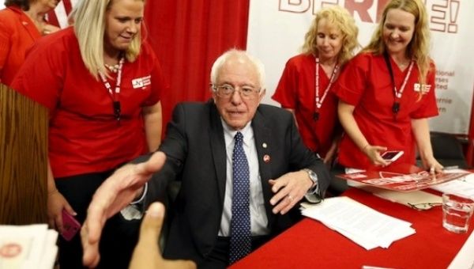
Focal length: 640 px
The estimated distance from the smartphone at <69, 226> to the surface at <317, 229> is two feet.
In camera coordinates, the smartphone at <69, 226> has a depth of six feet.
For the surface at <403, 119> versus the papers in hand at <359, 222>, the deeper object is the surface at <403, 119>.
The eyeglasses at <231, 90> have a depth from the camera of six feet.
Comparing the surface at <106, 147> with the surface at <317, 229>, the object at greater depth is the surface at <106, 147>.
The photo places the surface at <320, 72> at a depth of nine feet.
